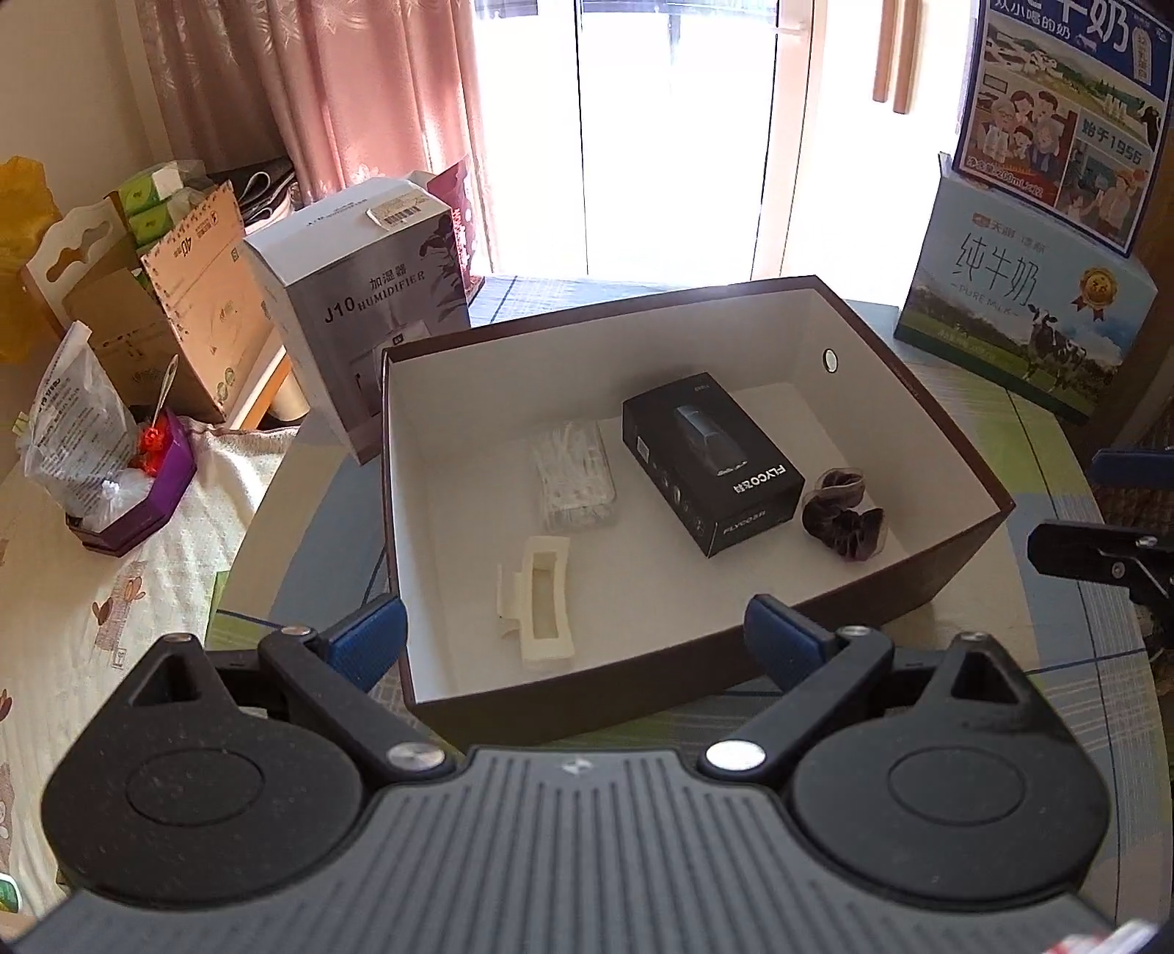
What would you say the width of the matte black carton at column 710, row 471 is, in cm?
Close to 8.8 centimeters.
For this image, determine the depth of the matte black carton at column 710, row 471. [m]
Somewhere near 0.365 meters.
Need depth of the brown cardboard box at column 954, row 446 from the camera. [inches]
11.4 inches or so.
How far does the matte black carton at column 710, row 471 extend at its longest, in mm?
Somewhere around 135 millimeters.
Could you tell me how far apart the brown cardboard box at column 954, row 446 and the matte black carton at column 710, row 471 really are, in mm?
Around 169 millimeters.
